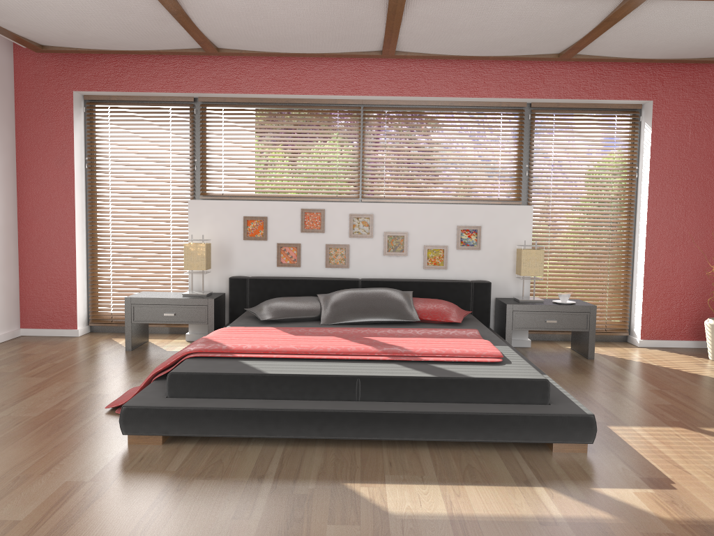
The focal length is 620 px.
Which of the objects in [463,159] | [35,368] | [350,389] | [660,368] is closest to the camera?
[350,389]

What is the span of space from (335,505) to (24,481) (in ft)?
4.11

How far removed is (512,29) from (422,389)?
2.52 metres

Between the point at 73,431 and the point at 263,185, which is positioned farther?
the point at 263,185

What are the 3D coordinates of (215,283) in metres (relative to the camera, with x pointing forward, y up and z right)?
(5.25, -0.13, -1.21)

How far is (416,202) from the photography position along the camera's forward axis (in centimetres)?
550

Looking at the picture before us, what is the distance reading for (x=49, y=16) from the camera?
3992 millimetres

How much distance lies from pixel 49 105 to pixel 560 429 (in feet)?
15.7

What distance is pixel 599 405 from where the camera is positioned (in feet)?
11.9

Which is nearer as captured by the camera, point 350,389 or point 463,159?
point 350,389

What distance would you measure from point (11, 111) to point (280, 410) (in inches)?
158

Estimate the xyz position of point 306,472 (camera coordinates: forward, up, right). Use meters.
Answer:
(2.59, -0.85, -0.21)

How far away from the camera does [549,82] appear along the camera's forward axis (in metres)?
5.21

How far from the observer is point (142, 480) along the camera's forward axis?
2.48 m

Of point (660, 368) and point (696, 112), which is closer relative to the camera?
point (660, 368)

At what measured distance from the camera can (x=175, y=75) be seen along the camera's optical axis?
5.22m

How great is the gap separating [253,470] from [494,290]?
10.4 ft

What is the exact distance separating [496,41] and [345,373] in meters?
2.69

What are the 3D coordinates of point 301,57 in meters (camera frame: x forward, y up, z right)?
(5.20, 1.77, -0.47)

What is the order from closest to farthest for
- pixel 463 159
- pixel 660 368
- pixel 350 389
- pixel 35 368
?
pixel 350 389
pixel 35 368
pixel 660 368
pixel 463 159

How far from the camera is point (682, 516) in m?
2.26

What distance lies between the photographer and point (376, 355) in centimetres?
333

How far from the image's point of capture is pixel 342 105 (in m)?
5.44
